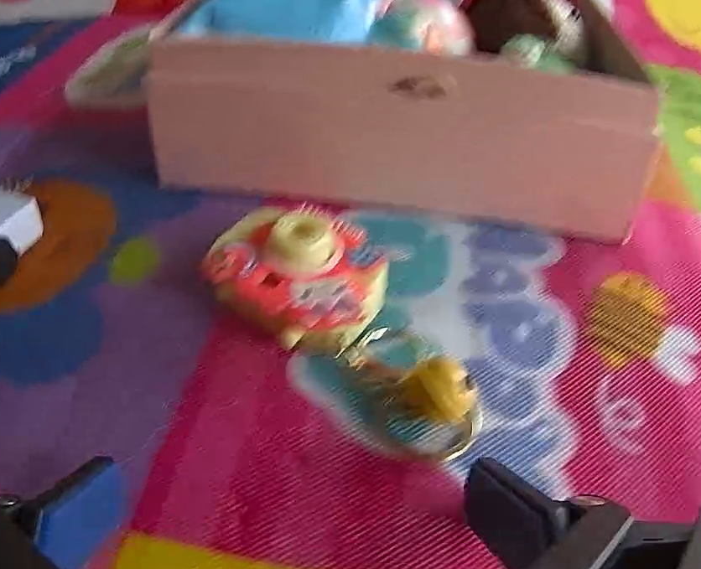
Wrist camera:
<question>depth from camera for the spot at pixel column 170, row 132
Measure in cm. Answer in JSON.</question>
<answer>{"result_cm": 23.5}</answer>
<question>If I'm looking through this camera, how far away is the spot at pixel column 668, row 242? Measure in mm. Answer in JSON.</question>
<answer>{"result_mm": 244}</answer>
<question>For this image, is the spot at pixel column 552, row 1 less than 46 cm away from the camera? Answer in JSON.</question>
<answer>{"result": true}</answer>
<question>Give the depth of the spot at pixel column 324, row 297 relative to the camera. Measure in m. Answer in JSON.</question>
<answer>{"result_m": 0.182}</answer>
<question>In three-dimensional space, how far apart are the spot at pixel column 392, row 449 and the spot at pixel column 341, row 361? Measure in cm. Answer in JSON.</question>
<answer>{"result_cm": 3.4}</answer>
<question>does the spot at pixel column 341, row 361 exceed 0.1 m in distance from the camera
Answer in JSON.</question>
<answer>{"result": true}</answer>
